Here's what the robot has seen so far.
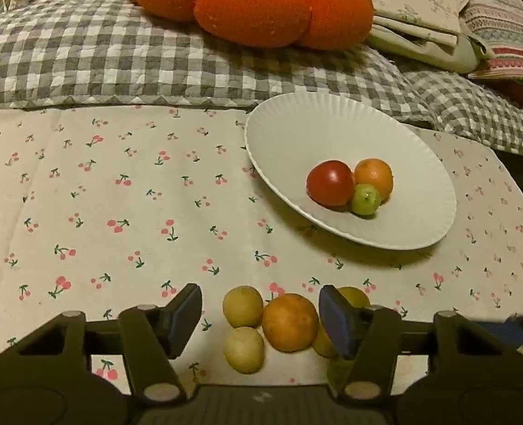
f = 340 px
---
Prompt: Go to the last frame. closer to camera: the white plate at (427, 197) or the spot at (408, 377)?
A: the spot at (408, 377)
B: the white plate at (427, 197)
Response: A: the spot at (408, 377)

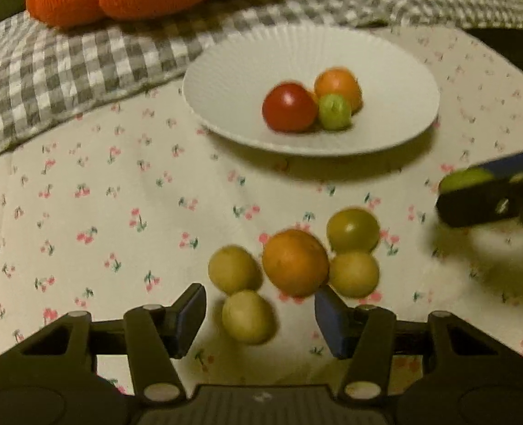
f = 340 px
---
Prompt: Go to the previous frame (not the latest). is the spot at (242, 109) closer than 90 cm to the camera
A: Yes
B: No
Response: A: Yes

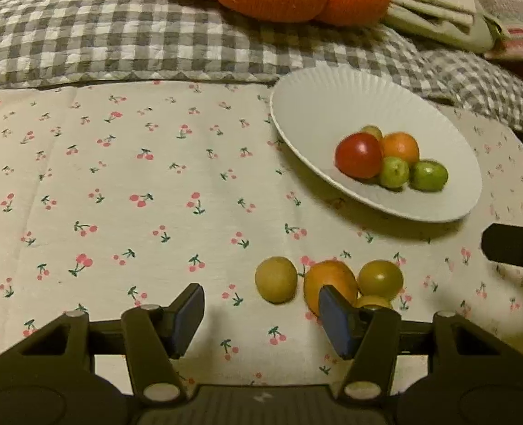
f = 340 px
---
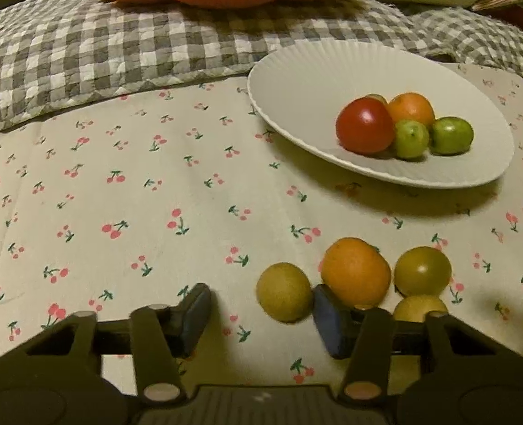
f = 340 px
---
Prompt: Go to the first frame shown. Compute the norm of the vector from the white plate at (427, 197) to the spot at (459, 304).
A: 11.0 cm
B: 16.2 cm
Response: A: 11.0 cm

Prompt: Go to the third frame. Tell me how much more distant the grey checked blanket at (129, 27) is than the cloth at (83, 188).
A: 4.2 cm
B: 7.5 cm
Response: B: 7.5 cm

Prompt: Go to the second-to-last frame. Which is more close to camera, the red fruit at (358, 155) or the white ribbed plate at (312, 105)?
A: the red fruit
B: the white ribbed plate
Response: A: the red fruit

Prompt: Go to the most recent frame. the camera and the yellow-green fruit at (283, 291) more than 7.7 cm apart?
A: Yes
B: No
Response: A: Yes

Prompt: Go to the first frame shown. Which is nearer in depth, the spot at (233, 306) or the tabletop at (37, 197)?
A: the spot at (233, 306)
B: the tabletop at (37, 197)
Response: A: the spot at (233, 306)

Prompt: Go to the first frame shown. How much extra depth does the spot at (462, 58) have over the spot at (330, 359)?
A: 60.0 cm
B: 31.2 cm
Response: B: 31.2 cm

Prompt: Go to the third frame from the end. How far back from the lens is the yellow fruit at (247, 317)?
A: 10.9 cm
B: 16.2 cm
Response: B: 16.2 cm

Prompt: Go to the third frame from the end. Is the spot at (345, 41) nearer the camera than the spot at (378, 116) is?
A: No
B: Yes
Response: A: No

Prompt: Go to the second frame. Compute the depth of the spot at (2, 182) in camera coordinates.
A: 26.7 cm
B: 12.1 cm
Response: A: 26.7 cm

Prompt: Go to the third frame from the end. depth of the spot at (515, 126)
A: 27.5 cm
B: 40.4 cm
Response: A: 27.5 cm

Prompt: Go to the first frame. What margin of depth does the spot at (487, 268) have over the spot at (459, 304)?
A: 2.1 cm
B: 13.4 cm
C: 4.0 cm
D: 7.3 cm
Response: C: 4.0 cm

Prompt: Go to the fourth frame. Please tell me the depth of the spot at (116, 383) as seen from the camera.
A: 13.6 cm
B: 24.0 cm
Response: A: 13.6 cm

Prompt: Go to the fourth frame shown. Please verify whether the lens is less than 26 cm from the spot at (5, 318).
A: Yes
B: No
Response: A: Yes

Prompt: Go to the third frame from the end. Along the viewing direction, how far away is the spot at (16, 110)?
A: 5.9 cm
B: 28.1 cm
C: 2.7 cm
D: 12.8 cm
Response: B: 28.1 cm

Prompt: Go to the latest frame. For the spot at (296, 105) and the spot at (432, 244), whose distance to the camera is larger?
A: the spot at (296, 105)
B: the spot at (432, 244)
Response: A: the spot at (296, 105)

